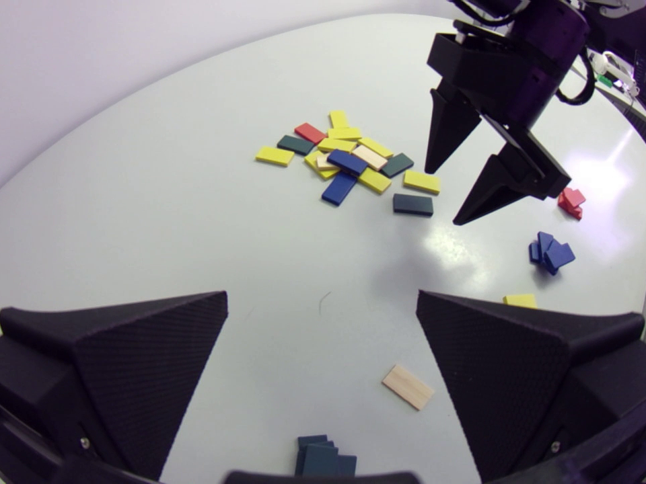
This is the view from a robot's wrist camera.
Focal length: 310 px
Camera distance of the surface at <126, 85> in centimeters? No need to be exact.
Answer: 47 centimetres
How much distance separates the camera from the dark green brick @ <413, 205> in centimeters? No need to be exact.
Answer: 31 centimetres
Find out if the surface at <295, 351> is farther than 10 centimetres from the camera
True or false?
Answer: true
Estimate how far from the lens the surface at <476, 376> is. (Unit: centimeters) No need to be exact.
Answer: 7 centimetres
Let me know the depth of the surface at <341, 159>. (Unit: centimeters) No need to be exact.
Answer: 33 centimetres
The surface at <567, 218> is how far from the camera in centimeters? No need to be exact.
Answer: 30 centimetres
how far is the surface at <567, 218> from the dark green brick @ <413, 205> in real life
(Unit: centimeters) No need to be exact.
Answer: 22 centimetres
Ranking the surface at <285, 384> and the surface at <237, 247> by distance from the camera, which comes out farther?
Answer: the surface at <237, 247>
